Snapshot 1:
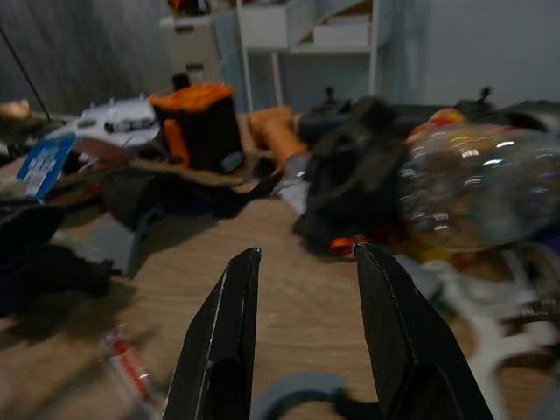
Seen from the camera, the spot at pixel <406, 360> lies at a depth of 67mm.
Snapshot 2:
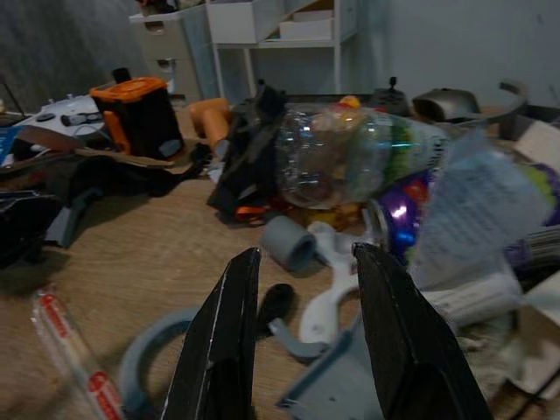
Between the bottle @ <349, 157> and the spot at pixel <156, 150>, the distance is 263mm.
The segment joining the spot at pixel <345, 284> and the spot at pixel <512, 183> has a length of 116mm.
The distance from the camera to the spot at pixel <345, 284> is 234mm.
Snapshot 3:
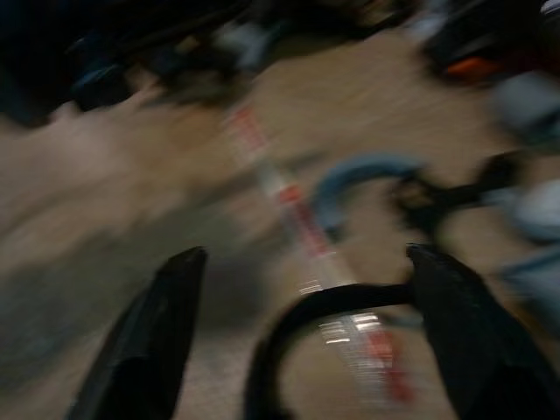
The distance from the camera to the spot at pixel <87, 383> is 62mm.
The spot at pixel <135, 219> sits 208mm from the camera.
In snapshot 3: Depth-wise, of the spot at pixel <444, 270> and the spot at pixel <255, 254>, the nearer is the spot at pixel <444, 270>.
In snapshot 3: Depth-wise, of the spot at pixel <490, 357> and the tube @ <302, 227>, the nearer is the spot at pixel <490, 357>.
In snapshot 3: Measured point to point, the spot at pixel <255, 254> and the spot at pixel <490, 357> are 121mm apart.
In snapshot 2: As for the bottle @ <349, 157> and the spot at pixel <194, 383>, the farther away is the bottle @ <349, 157>.
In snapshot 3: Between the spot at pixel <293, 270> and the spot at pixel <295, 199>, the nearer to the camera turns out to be the spot at pixel <293, 270>.
